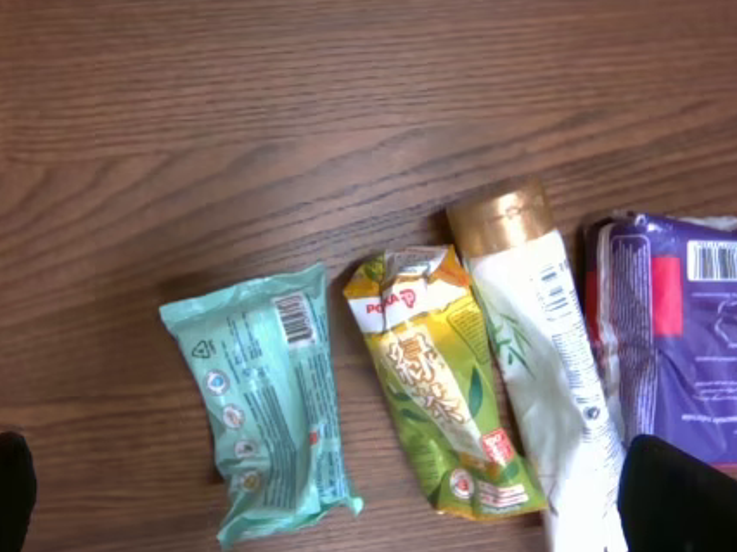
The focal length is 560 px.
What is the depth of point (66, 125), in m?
0.293
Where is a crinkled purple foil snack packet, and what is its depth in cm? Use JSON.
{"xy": [729, 298], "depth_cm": 26.5}
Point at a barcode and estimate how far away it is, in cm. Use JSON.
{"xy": [722, 258], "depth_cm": 26.6}
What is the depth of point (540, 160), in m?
0.317
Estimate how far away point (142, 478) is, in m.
0.298
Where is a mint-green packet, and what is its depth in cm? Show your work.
Location: (249, 331)
Endpoints: (240, 284), (303, 527)
Size in pixels = √((303 - 240)² + (527 - 284)²) = 251 px
Actual size ≈ 12.5 cm
Depth = focal length × actual size / size in pixels = 560 × 12.5 / 251 = 27.9 cm
